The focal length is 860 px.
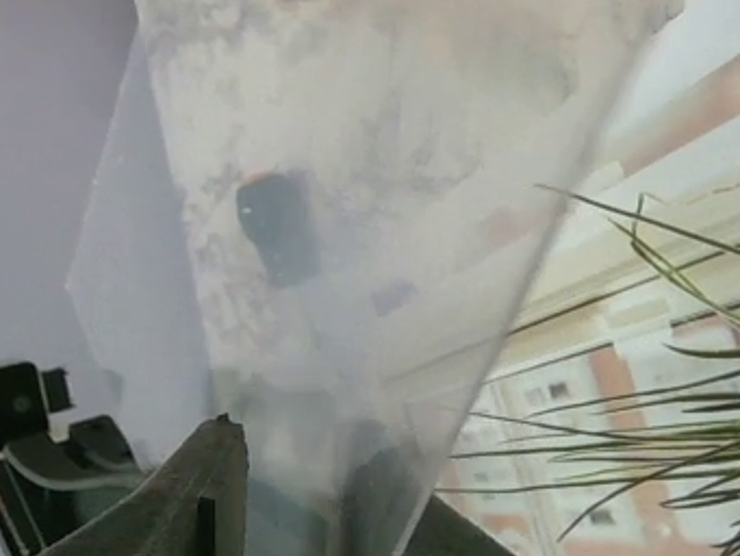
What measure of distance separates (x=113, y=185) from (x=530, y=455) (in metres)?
0.534

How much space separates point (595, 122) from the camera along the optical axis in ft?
0.803

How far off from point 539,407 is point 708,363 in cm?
8.0

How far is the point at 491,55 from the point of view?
286 mm

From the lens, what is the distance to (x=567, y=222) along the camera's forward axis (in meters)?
0.261

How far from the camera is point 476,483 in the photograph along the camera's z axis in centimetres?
34.3

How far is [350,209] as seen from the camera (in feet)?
1.332

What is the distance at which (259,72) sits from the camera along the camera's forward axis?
47.5cm

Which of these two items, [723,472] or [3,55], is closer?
[723,472]

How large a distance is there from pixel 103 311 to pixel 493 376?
0.499 metres

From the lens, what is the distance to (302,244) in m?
0.469

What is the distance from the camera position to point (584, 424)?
271mm

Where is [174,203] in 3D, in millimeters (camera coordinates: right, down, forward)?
(-165, -62, 715)

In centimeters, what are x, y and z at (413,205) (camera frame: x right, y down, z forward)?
(1.7, -2.9, 35.0)

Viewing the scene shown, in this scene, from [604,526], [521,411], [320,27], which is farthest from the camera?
[320,27]

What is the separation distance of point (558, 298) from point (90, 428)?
0.781ft

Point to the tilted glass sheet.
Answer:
[343,131]

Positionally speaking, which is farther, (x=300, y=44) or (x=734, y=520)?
(x=300, y=44)
